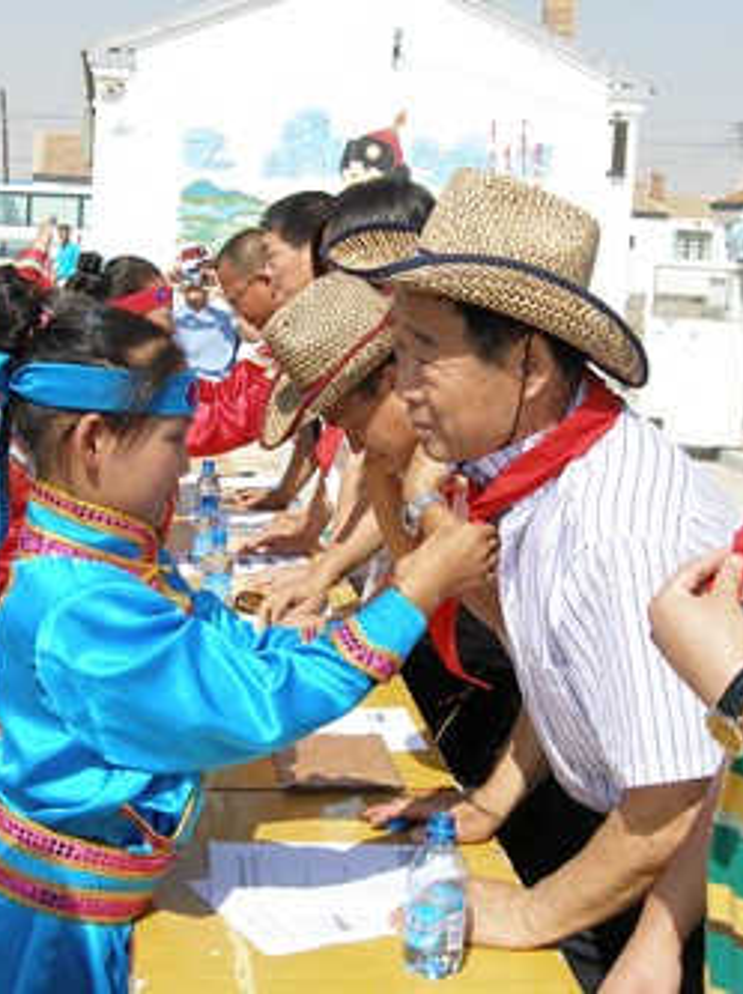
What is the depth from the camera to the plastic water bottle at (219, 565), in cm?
406.6
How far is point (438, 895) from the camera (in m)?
1.852
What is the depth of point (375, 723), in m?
2.898
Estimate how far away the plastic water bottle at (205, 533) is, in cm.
483.2
